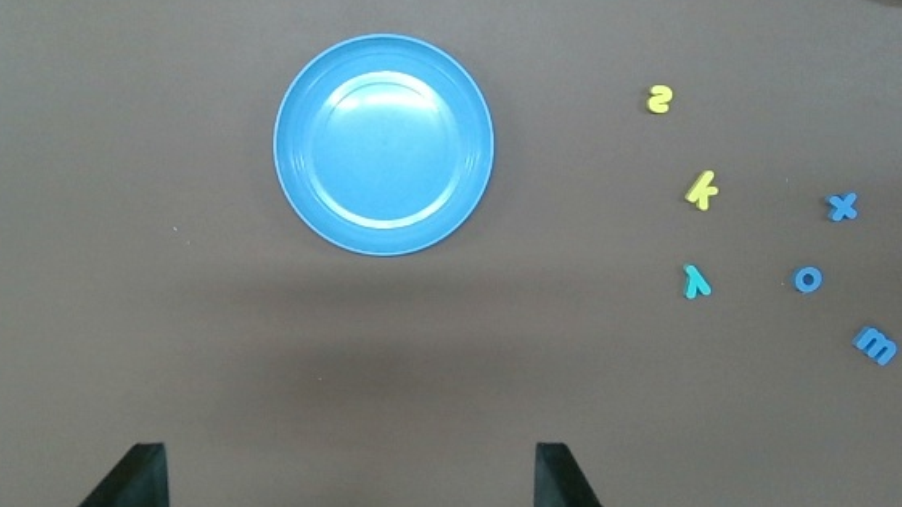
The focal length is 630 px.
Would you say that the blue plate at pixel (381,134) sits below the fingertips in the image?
no
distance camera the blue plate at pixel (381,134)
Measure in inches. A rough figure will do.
23 in
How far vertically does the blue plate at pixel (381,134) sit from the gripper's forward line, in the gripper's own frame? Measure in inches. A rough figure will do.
up 4 in
